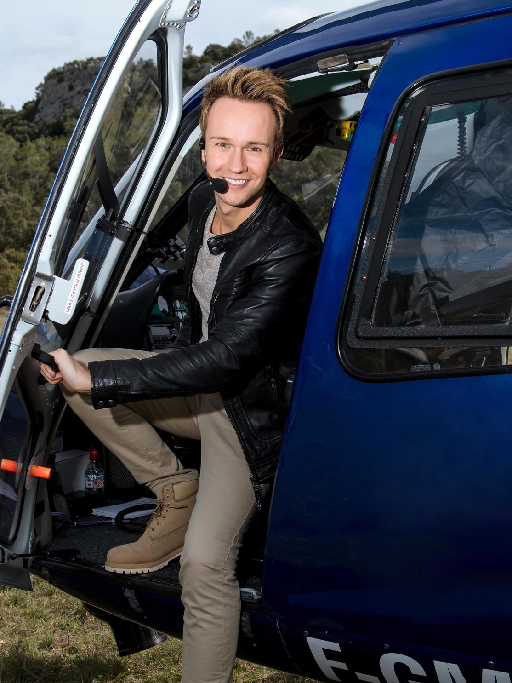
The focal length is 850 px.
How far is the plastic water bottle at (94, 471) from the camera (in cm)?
323.6
